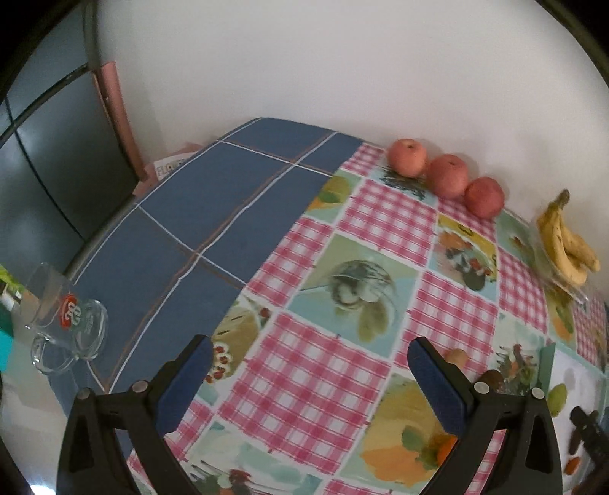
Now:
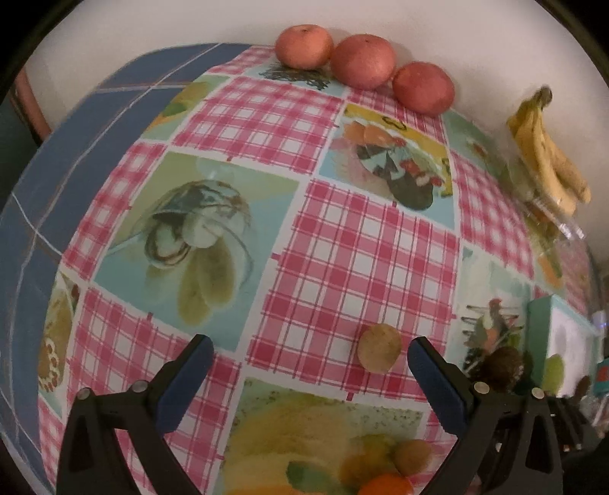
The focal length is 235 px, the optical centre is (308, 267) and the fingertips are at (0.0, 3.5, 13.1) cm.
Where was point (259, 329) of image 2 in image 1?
[401, 348]
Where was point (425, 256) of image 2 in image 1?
[478, 317]
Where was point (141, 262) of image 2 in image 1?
[329, 304]
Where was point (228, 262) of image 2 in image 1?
[385, 311]
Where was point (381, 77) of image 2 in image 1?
[459, 192]
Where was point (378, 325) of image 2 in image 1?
[454, 351]
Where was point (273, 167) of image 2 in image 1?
[404, 260]
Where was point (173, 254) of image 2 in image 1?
[352, 303]
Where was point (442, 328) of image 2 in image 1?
[485, 357]
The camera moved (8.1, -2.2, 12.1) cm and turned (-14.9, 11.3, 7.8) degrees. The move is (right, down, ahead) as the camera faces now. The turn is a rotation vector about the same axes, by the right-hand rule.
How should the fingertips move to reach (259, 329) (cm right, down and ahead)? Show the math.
In image 1: (401, 348)
Lens distortion: too large to triangulate
Estimated depth ≈ 12.1 cm
Right of the camera = (x - centre x) * depth / focal length = (259 - 308) * 12.1 / 235 = -2.5 cm
Down from the camera = (y - centre y) * depth / focal length = (329 - 267) * 12.1 / 235 = 3.2 cm
From the fingertips = (right, down, depth) - fingertips = (-2.5, 3.2, 12.1) - (0.0, 3.5, 13.1) = (-2.5, -0.3, -1.0) cm
Between the fingers? maybe
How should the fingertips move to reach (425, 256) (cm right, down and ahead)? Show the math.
In image 1: (478, 317)
Lens distortion: too large to triangulate
Estimated depth ≈ 14.9 cm
Right of the camera ≈ 8.2 cm
Down from the camera ≈ -0.8 cm
From the fingertips = (right, down, depth) - fingertips = (8.2, -0.8, 14.9) - (0.0, 3.5, 13.1) = (8.2, -4.3, 1.8) cm
Between the fingers? no
